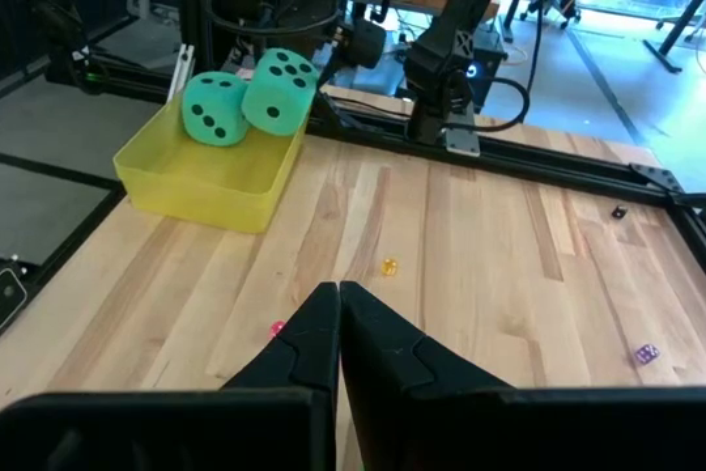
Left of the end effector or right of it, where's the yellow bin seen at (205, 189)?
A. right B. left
B
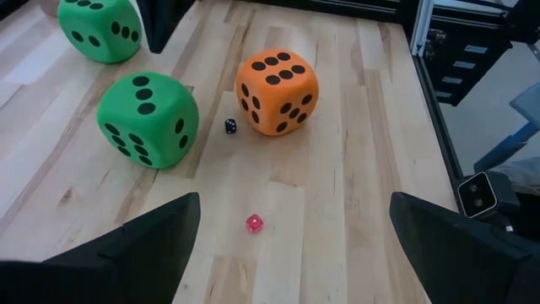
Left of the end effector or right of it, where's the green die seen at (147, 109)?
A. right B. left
B
